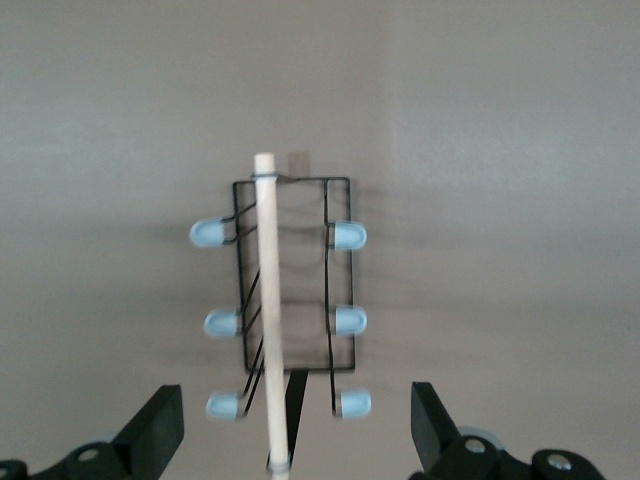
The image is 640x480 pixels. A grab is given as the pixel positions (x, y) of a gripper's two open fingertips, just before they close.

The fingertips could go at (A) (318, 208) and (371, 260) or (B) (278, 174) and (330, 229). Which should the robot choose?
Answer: A

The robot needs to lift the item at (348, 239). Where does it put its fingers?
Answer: [[321, 232], [375, 232]]

